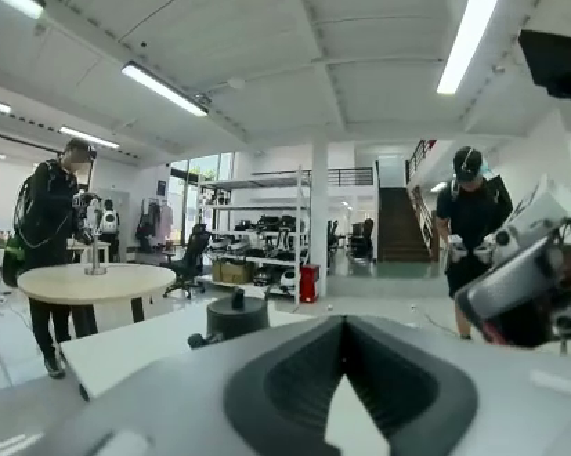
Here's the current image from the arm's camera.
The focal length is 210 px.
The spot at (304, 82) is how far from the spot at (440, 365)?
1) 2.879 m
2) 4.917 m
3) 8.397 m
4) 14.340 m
1)

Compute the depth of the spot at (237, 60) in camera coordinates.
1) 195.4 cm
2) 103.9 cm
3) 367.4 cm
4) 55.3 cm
1)

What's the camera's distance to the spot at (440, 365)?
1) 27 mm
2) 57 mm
2)

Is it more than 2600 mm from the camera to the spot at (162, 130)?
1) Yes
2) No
1)

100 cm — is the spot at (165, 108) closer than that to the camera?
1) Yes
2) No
2)

